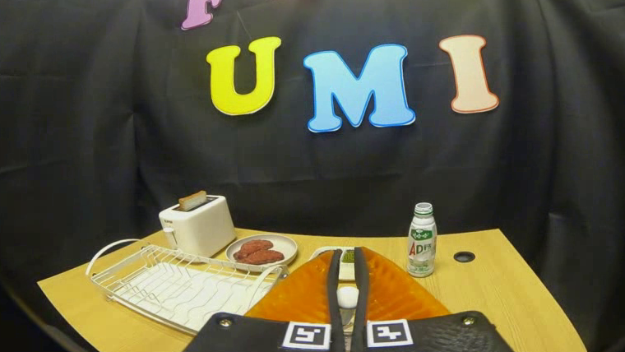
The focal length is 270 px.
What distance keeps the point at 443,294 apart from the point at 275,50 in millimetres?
924

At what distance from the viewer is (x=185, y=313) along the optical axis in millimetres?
431

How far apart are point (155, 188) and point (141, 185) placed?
9.3 centimetres

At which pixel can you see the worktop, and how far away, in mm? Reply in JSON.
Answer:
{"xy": [507, 315], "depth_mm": 315}

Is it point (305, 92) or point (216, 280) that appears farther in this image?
point (305, 92)

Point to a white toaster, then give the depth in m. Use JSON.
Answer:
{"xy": [197, 224], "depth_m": 0.672}

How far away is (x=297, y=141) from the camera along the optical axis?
2.836 feet

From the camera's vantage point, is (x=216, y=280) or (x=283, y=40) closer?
(x=216, y=280)

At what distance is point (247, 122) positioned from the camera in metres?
0.89

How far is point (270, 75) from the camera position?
0.83m

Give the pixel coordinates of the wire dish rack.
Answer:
(178,286)

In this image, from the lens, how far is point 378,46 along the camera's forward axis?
733mm

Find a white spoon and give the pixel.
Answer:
(347, 296)

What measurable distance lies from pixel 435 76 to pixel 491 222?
0.59 metres

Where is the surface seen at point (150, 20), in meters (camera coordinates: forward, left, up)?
(0.888, 0.814, 0.785)

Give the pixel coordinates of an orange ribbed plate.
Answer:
(392, 286)

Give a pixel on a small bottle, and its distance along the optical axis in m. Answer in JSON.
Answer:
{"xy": [422, 239], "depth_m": 0.494}

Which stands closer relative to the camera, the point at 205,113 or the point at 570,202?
the point at 570,202

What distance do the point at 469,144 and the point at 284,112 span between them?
0.61 meters

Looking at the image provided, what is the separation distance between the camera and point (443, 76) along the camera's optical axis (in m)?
0.71

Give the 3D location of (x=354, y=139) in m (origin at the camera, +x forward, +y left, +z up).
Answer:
(0.822, -0.128, 0.130)

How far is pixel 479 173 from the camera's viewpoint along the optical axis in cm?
73.7

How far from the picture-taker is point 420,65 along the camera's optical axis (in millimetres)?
717
